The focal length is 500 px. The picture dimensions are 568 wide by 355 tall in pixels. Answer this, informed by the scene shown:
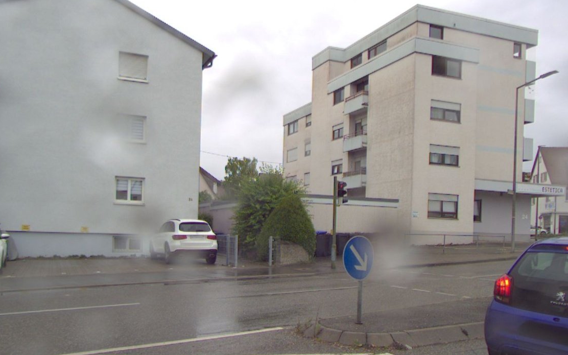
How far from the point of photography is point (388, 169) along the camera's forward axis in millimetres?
34692

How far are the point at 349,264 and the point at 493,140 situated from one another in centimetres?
3459

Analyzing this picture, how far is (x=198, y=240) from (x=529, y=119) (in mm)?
31499

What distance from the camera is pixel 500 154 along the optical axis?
38593mm

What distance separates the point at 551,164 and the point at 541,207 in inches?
241

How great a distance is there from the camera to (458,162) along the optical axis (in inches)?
1360

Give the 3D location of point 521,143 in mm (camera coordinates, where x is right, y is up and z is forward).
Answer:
(17432, 2316, 39467)

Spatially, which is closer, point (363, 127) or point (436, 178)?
point (436, 178)

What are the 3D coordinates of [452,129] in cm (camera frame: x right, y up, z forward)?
(1095, 293, 3453)

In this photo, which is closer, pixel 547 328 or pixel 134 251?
pixel 547 328

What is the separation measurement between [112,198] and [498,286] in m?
18.8

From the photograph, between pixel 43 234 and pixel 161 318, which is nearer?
pixel 43 234

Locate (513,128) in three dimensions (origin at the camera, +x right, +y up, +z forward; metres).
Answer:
(16.75, 3.31, 39.24)

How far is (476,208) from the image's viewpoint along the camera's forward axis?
1472 inches

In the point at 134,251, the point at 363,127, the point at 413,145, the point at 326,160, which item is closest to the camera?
the point at 134,251

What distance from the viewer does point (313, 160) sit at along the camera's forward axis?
44.2m

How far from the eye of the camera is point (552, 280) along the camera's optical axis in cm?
502

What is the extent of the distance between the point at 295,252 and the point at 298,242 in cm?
37

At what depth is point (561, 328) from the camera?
4676 millimetres

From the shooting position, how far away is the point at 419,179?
3309 centimetres

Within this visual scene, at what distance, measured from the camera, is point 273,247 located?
60.5ft

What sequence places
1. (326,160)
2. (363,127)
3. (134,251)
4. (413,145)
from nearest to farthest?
1. (134,251)
2. (413,145)
3. (363,127)
4. (326,160)

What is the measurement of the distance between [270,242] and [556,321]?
14006mm
